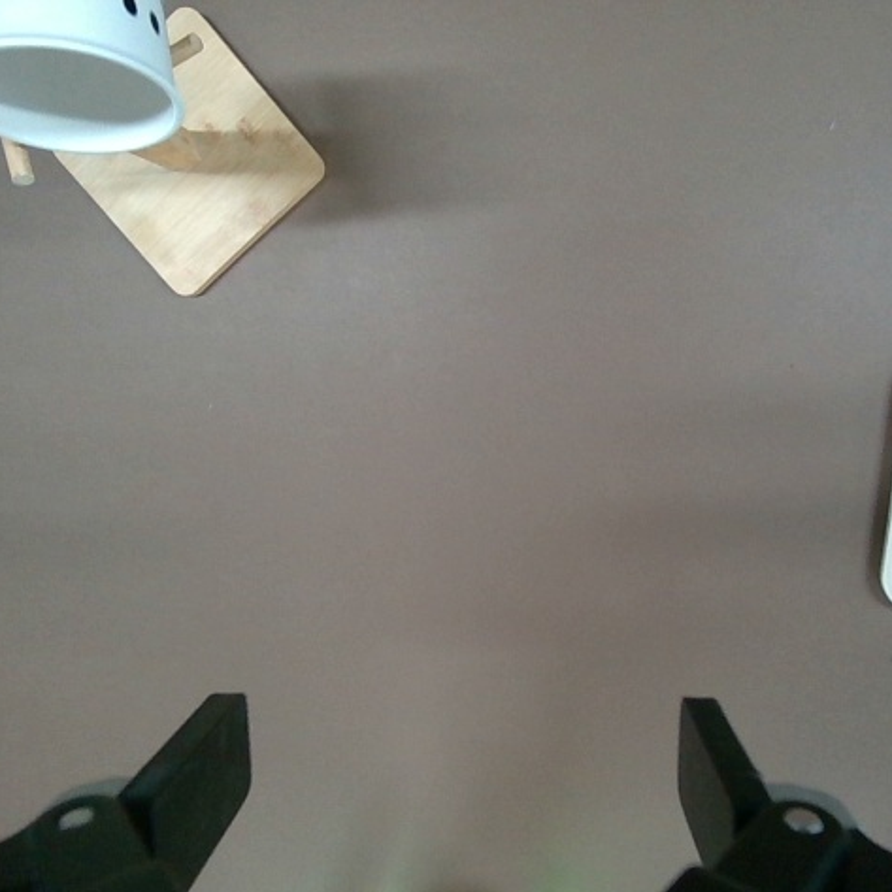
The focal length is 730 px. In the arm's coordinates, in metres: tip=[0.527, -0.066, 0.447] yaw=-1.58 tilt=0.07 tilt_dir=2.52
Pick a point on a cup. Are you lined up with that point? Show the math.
Cup: at (53, 74)
Where the gripper would land: (521, 453)
Gap right in the image ≈ -0.202 m
Gap up in the image ≈ 0.215 m
Image right, in the arm's axes = (cos(yaw), sin(yaw)) = (cos(-1.58), sin(-1.58)) = (-0.009, -1.000)
Image up, in the arm's axes = (-sin(yaw), cos(yaw)) = (1.000, -0.009)
Move = gap right × image right + gap up × image up = -0.202 × (-0.009, -1.000) + 0.215 × (1.000, -0.009) = (0.217, 0.200) m
Target = tip + move = (0.527, -0.066) + (0.217, 0.200) = (0.744, 0.134) m
Distance to move = √(0.217² + 0.200²) = 0.295 m
Lined up (within 0.02 m)? 0.295 ≥ 0.02, so no
